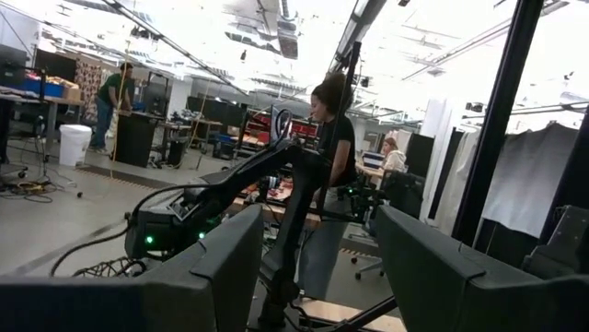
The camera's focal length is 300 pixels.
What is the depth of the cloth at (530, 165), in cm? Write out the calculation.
True size ≈ 88.9 cm
Opposite edges: (508, 227), (544, 129)
Size in the image = √((544 − 508)² + (227 − 129)²) = 104 px
Depth = focal length × true size ÷ size in the image = 300 × 88.9 ÷ 104 = 256.4 cm
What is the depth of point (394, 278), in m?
0.091
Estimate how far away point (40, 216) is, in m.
2.880
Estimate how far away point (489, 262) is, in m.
0.066
